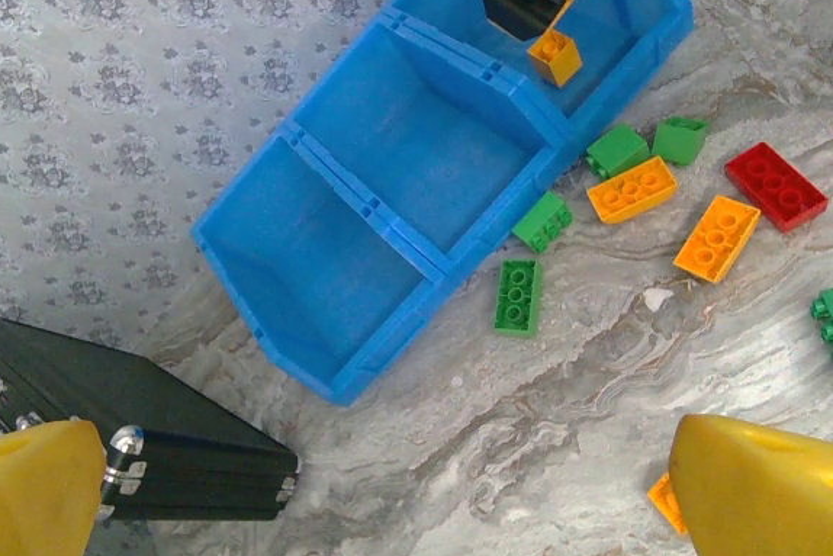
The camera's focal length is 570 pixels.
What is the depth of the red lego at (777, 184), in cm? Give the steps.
Physical span ≈ 3.8 cm
Opposite edges: (757, 205), (794, 168)
Span in the image = √((794 - 757)² + (205 - 168)²) = 52 px
Depth = focal length × physical span / span in the image = 570 × 3.8 / 52 = 41.7 cm
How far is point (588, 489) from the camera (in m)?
0.42
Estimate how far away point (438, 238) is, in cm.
56.8
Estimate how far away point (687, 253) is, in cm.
43.0
